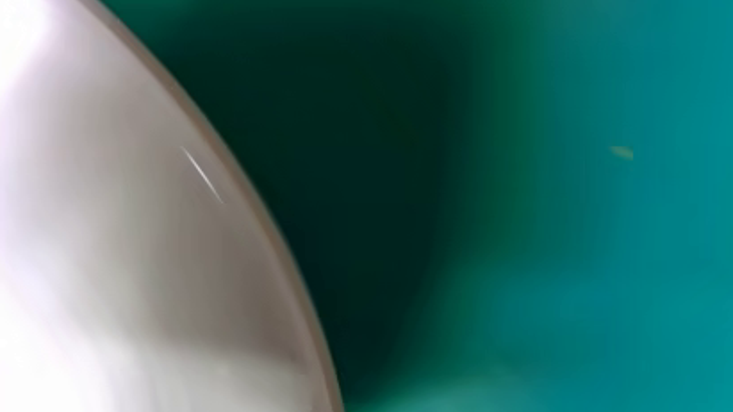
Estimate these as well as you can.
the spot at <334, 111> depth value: 93 mm.
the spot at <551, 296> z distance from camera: 99 mm.
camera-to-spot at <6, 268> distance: 103 mm.
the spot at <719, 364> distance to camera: 100 mm.
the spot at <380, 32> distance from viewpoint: 89 mm.
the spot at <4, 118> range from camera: 96 mm.
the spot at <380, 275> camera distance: 100 mm.
